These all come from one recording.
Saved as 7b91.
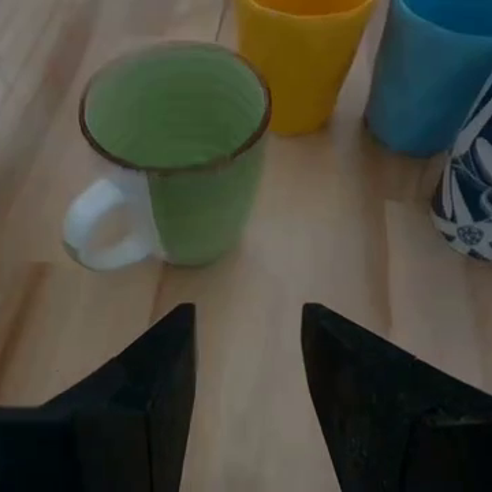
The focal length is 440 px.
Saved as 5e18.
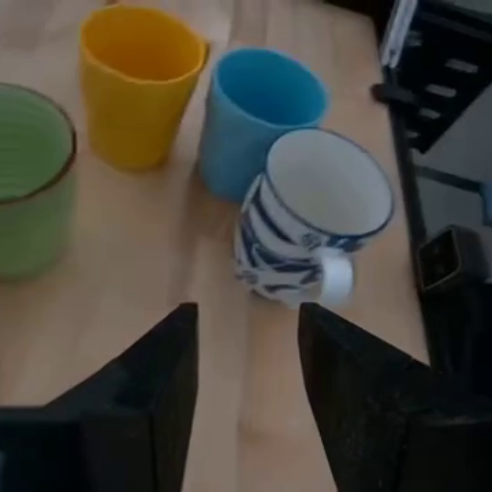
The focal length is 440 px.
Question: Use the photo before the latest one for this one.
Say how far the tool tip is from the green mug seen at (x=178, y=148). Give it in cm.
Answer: 16.4 centimeters.

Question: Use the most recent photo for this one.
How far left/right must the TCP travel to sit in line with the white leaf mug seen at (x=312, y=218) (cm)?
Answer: Right: 4.8 centimeters.

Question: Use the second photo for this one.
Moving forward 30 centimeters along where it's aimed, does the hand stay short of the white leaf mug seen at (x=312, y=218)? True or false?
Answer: False.

